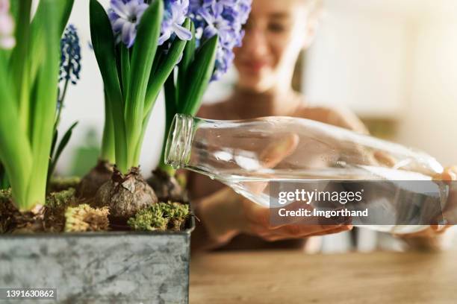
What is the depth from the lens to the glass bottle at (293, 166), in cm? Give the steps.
Edge pixels: (164, 162), (449, 183)
True span across the line of sight ≈ 32.6 cm
Apparent span = √((449 - 164)² + (183 - 162)²) = 286 px
Focal length ≈ 390 px
Depth = focal length × true span / apparent span = 390 × 32.6 / 286 = 44.5 cm
